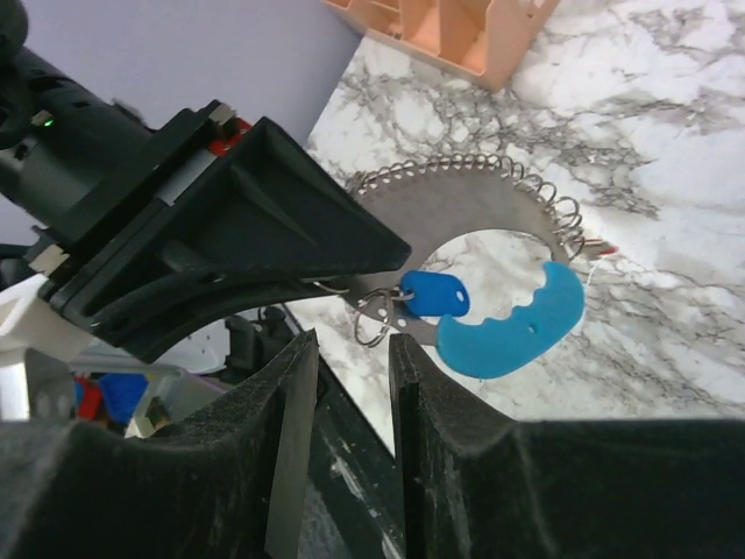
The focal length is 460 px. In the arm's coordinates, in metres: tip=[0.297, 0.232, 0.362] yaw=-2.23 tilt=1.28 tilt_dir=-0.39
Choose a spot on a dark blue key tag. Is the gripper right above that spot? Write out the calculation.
Dark blue key tag: pixel (440, 296)
Where the gripper would land: (458, 357)
Gap right in the picture: about -0.004 m
Gap up in the picture: about 0.026 m
Picture right, in the arm's axes = (cos(yaw), sin(yaw)) = (cos(-2.23), sin(-2.23)) = (-0.612, -0.790)
Picture up, in the arm's axes = (-sin(yaw), cos(yaw)) = (0.790, -0.612)
Move = gap right * picture right + gap up * picture up = -0.004 * (-0.612, -0.790) + 0.026 * (0.790, -0.612) = (0.023, -0.013) m
Goal = tip + move = (0.297, 0.232) + (0.023, -0.013) = (0.320, 0.219) m
Length of the move = sqrt(0.023^2 + (-0.013)^2) = 0.026 m
Lined up (within 0.02 m)? 0.026 >= 0.02, so no
